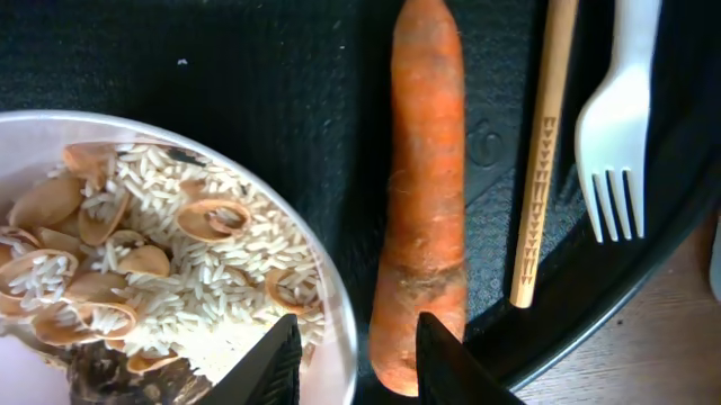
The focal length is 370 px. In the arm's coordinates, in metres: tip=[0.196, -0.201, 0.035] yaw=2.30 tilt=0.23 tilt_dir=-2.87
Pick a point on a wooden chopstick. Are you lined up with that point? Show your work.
Wooden chopstick: pixel (543, 158)
Where the gripper would land: (355, 320)
Error right in the picture ≈ 0.066 m
Error up in the picture ≈ 0.041 m
Picture right, in the arm's axes = (cos(yaw), sin(yaw)) = (cos(2.30), sin(2.30)) = (-0.666, 0.746)
Picture up, in the arm's axes = (-sin(yaw), cos(yaw)) = (-0.746, -0.666)
Move = error right × picture right + error up × picture up = 0.066 × (-0.666, 0.746) + 0.041 × (-0.746, -0.666) = (-0.075, 0.022) m
Target = tip + move = (0.196, -0.201) + (-0.075, 0.022) = (0.121, -0.179) m
Distance to move = √((-0.075)² + 0.022²) = 0.078 m
Lined up (within 0.02 m)? 0.078 ≥ 0.02, so no
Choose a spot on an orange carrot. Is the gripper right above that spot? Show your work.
Orange carrot: pixel (423, 191)
Where the gripper would land: (355, 320)
Error right in the picture ≈ 0.020 m
Error up in the picture ≈ 0.033 m
Picture right, in the arm's axes = (cos(yaw), sin(yaw)) = (cos(2.30), sin(2.30)) = (-0.666, 0.746)
Picture up, in the arm's axes = (-sin(yaw), cos(yaw)) = (-0.746, -0.666)
Move = error right × picture right + error up × picture up = 0.020 × (-0.666, 0.746) + 0.033 × (-0.746, -0.666) = (-0.038, -0.007) m
Target = tip + move = (0.196, -0.201) + (-0.038, -0.007) = (0.158, -0.208) m
Distance to move = √((-0.038)² + (-0.007)²) = 0.039 m
Lined up (within 0.02 m)? 0.039 ≥ 0.02, so no
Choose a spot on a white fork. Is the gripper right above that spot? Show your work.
White fork: pixel (616, 125)
Where the gripper would land: (355, 320)
Error right in the picture ≈ 0.091 m
Error up in the picture ≈ 0.052 m
Picture right, in the arm's axes = (cos(yaw), sin(yaw)) = (cos(2.30), sin(2.30)) = (-0.666, 0.746)
Picture up, in the arm's axes = (-sin(yaw), cos(yaw)) = (-0.746, -0.666)
Move = error right × picture right + error up × picture up = 0.091 × (-0.666, 0.746) + 0.052 × (-0.746, -0.666) = (-0.099, 0.033) m
Target = tip + move = (0.196, -0.201) + (-0.099, 0.033) = (0.097, -0.168) m
Distance to move = √((-0.099)² + 0.033²) = 0.104 m
Lined up (within 0.02 m)? 0.104 ≥ 0.02, so no
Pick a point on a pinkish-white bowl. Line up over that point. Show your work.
Pinkish-white bowl: pixel (338, 336)
Where the gripper would land: (355, 320)
Error right in the picture ≈ -0.005 m
Error up in the picture ≈ -0.006 m
Picture right, in the arm's axes = (cos(yaw), sin(yaw)) = (cos(2.30), sin(2.30)) = (-0.666, 0.746)
Picture up, in the arm's axes = (-sin(yaw), cos(yaw)) = (-0.746, -0.666)
Move = error right × picture right + error up × picture up = -0.005 × (-0.666, 0.746) + (-0.006) × (-0.746, -0.666) = (0.008, 0.000) m
Target = tip + move = (0.196, -0.201) + (0.008, 0.000) = (0.204, -0.201) m
Distance to move = √(0.008² + 0.000²) = 0.008 m
Lined up to begin with (within 0.02 m)? 0.008 < 0.02, so yes
